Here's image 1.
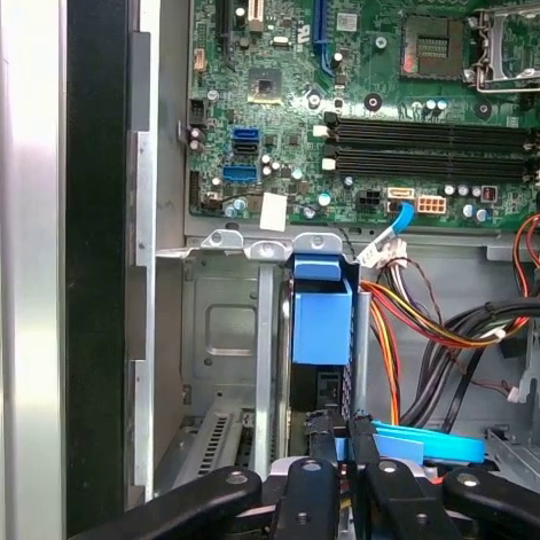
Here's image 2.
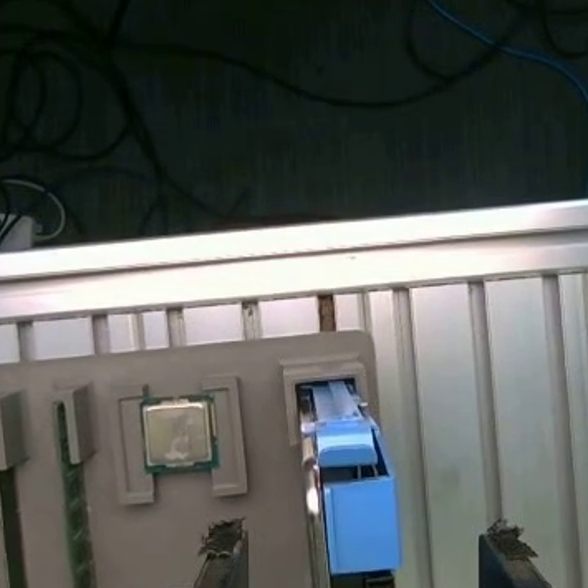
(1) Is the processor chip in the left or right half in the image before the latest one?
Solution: right
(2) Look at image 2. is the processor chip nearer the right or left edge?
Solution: left
